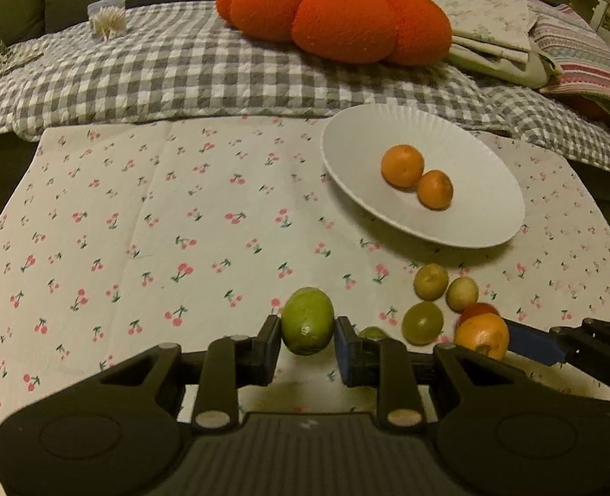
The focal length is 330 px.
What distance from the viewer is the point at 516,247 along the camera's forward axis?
11.27 inches

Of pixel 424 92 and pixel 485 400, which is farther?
pixel 424 92

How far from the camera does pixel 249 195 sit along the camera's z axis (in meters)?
0.29

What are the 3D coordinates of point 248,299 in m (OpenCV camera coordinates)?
(-0.040, 0.036, 0.226)

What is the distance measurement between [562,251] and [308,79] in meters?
0.37

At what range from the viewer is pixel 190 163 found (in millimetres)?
309

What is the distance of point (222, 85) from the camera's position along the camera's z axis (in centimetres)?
34.4

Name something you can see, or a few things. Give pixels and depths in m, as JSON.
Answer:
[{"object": "green fruit", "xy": [307, 321], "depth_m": 0.145}, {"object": "cherry-print cloth", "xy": [159, 224], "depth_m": 0.257}]

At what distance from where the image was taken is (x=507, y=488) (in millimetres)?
35

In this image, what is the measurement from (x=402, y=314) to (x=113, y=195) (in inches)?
10.91

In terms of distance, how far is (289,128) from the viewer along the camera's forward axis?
0.36 metres

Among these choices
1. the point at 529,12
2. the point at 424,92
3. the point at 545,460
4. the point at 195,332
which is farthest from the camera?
the point at 529,12

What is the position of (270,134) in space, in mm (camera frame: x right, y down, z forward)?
(-39, -125, 343)

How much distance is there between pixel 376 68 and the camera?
1.293 ft

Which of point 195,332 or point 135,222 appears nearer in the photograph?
point 195,332

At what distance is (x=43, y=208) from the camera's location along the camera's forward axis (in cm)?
25.0

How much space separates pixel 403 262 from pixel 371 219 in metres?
0.05

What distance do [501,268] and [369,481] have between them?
0.926 feet
